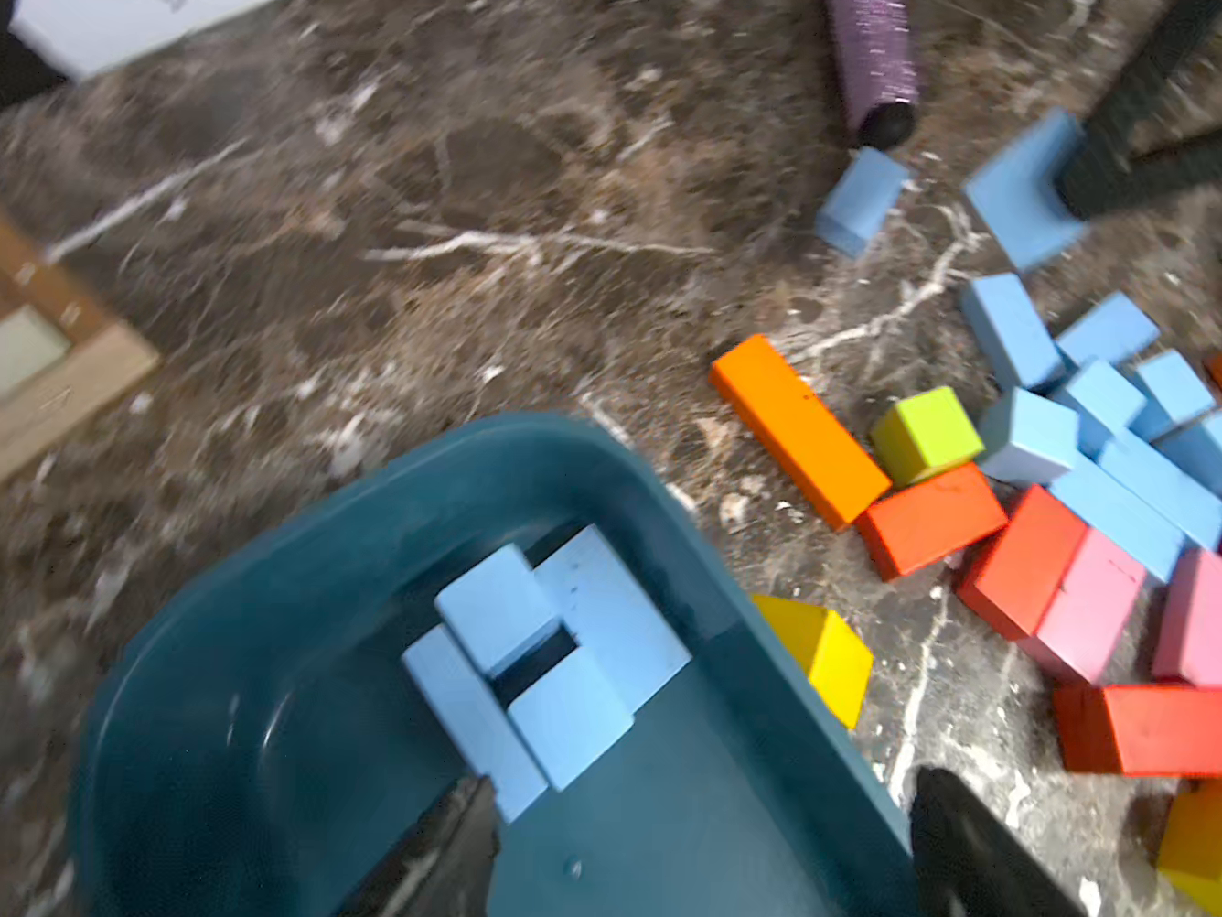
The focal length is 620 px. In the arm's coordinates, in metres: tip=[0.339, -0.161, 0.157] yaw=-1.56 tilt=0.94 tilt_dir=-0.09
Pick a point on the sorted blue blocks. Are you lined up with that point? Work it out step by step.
Sorted blue blocks: pixel (573, 717)
Where the gripper would land if it went straight down: (646, 785)
Error right in the image ≈ -0.025 m
Error up in the image ≈ 0.018 m
Image right, in the arm's axes = (cos(yaw), sin(yaw)) = (cos(-1.56), sin(-1.56)) = (0.011, -1.000)
Image up, in the arm's axes = (-sin(yaw), cos(yaw)) = (1.000, 0.011)
Move = error right × image right + error up × image up = -0.025 × (0.011, -1.000) + 0.018 × (1.000, 0.011) = (0.018, 0.025) m
New position = tip + move = (0.339, -0.161) + (0.018, 0.025) = (0.357, -0.136) m
Distance to move = √(0.018² + 0.025²) = 0.031 m
Lined up (within 0.02 m)? 0.031 ≥ 0.02, so no
